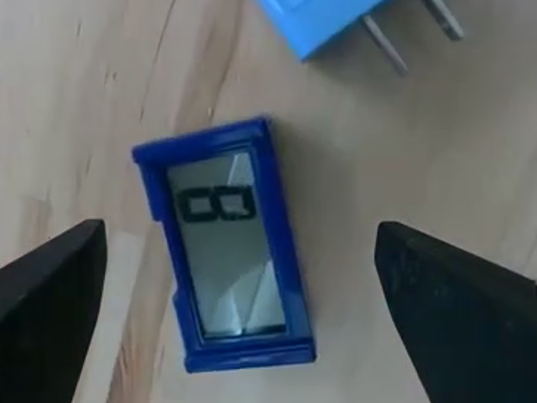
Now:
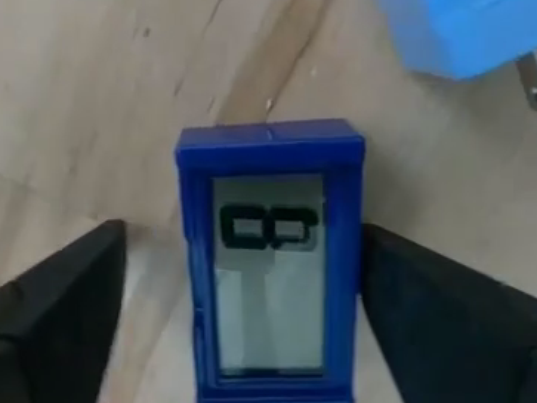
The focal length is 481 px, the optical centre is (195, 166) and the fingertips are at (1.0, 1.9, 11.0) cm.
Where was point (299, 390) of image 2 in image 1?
[268, 344]
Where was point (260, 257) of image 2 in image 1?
[215, 228]
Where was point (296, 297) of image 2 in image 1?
[251, 260]
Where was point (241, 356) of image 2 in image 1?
[218, 319]
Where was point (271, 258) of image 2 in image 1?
[223, 228]
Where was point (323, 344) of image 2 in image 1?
[281, 302]
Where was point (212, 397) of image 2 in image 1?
[197, 358]
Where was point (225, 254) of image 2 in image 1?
[188, 229]
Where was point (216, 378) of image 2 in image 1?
[199, 341]
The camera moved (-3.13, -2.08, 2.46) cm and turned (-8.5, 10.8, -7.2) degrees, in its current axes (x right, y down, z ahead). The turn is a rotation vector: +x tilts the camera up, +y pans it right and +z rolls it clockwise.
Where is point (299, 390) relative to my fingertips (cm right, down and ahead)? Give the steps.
Same point in image 1: (268, 344)
Lens distortion: small
Corrected for the turn = (268, 344) rotated by (8.5, -10.8, 7.2) degrees = (158, 267)
Disparity in x = 158 - 299 = -141 px
Pixels from centre = 158 - 195 = -37 px
Depth = (focal length × move right - pixels from centre × move ahead) / disparity = (481 × (-3.13) - (-37) × 2.46) / (-141) = (-1505.53 - (-91.02)) / (-141) = -1414.51 / (-141) = 10.0 cm
Right of the camera = (x - centre x) × depth / focal length = (299 - 195) × 10.0 / 481 = 2.2 cm
Down from the camera = (y - centre y) × depth / focal length = (390 - 166) × 10.0 / 481 = 4.7 cm
Offset = (right, down, depth) - fingertips = (2.2, 4.7, 10.0) - (1.0, 1.9, 11.0) = (1.2, 2.8, -1.0) cm
If I closed now, would that point be between the fingertips? no
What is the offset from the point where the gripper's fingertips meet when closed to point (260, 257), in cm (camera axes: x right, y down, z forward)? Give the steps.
Same point in image 1: (215, 228)
Lens distortion: small
Corrected for the turn = (215, 228) rotated by (8.5, -10.8, 7.2) degrees = (121, 153)
Disparity in x = 121 - 260 = -139 px
Pixels from centre = 121 - 195 = -74 px
Depth = (focal length × move right - pixels from centre × move ahead) / disparity = (481 × (-3.13) - (-74) × 2.46) / (-139) = (-1505.53 - (-182.04)) / (-139) = -1323.49 / (-139) = 9.5 cm
Right of the camera = (x - centre x) × depth / focal length = (260 - 195) × 9.5 / 481 = 1.3 cm
Down from the camera = (y - centre y) × depth / focal length = (257 - 166) × 9.5 / 481 = 1.8 cm
Offset = (right, down, depth) - fingertips = (1.3, 1.8, 9.5) - (1.0, 1.9, 11.0) = (0.3, -0.1, -1.5) cm
If I closed now, would that point be between the fingertips? yes
